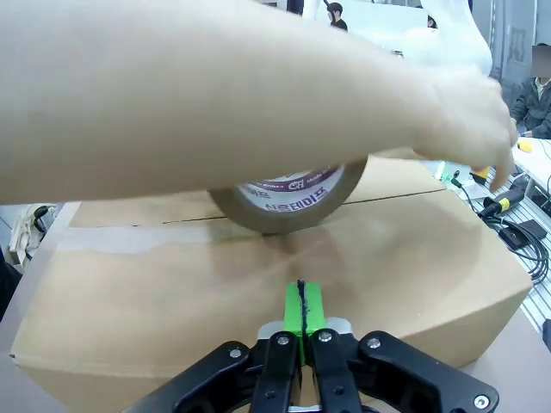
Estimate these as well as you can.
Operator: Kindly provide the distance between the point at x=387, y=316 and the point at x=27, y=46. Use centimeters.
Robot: About 20.4 centimeters apart.
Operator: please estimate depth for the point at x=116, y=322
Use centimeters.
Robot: Estimated at 15.6 centimeters.
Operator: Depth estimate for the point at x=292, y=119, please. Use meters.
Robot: Approximately 0.117 meters.
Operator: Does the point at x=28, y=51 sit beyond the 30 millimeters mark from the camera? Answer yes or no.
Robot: Yes.
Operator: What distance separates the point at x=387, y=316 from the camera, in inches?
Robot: The depth is 6.2 inches.
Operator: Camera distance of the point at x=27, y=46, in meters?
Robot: It's roughly 0.069 meters from the lens.
